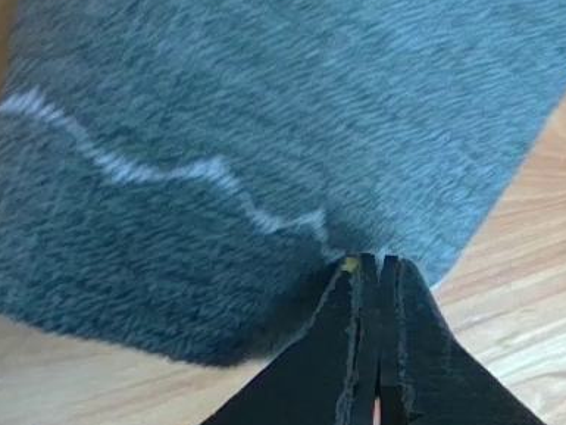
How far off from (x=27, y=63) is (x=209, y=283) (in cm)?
3.6

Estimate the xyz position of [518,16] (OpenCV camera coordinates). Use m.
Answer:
(0.037, -0.031, 0.146)

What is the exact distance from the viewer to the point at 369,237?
14.3 centimetres

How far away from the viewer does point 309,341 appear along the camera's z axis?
107 millimetres

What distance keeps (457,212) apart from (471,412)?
7.0 centimetres

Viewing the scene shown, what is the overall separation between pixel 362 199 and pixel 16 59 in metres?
0.052

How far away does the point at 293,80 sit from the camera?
126 millimetres

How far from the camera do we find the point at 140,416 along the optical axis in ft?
0.557

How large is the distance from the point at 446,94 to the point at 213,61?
4.1 cm

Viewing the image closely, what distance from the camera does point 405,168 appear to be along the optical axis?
14.4 centimetres

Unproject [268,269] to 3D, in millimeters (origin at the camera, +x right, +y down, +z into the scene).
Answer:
(-2, 8, 133)

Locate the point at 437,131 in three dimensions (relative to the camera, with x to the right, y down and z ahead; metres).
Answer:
(0.024, -0.013, 0.145)

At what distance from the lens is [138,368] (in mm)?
165

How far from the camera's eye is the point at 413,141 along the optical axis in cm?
14.3

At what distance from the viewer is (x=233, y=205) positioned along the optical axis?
0.418 ft

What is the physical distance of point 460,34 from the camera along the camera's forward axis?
14.0 cm
